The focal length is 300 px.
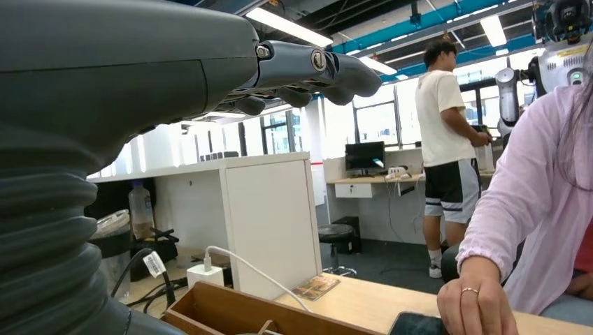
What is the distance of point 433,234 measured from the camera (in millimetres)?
2044
